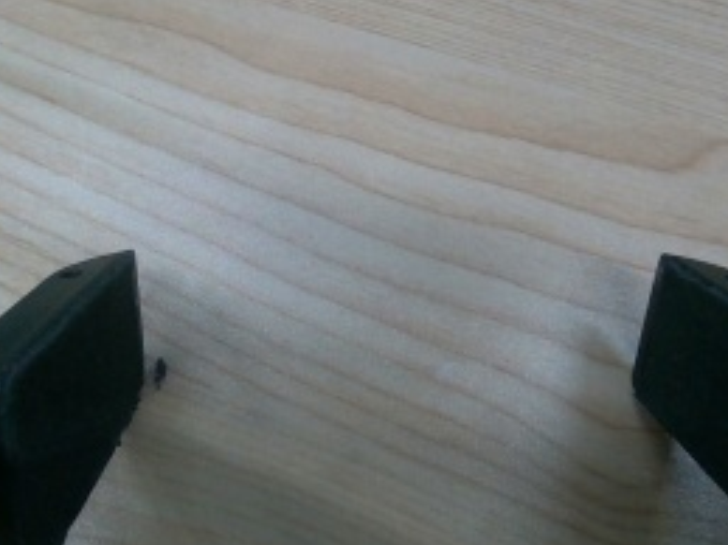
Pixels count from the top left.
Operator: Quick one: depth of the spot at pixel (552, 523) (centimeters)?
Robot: The range from the camera to the spot at pixel (552, 523) is 9.6 centimeters.
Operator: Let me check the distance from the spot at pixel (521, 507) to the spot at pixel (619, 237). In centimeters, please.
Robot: The distance separating the spot at pixel (521, 507) and the spot at pixel (619, 237) is roughly 5.4 centimeters.
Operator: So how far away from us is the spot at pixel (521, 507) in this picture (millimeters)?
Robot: The camera sees the spot at pixel (521, 507) at a depth of 97 millimeters.
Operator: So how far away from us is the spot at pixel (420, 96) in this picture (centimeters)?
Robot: The distance from the camera to the spot at pixel (420, 96) is 13.2 centimeters.
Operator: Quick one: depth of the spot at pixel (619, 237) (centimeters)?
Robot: The spot at pixel (619, 237) lies at roughly 11.9 centimeters from the camera.
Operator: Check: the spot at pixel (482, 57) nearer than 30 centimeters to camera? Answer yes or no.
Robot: yes
